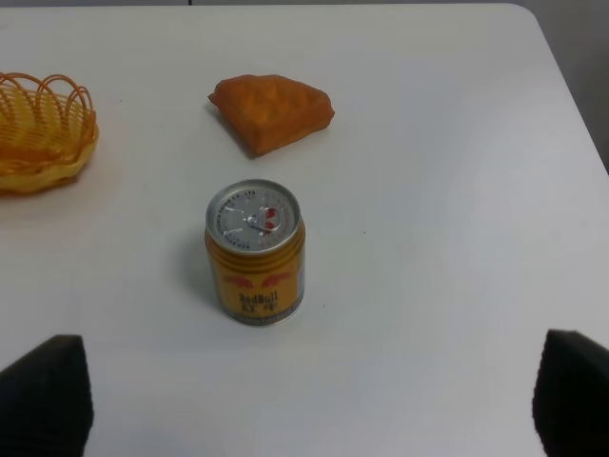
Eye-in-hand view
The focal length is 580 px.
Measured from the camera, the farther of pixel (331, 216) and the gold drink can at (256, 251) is pixel (331, 216).
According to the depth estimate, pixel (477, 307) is 42.2 cm from the camera.
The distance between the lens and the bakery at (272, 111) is 49.7 cm.
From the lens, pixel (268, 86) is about 51.6 cm away.
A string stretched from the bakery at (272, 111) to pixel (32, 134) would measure 20.0 cm.
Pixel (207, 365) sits 38.9 cm from the camera.
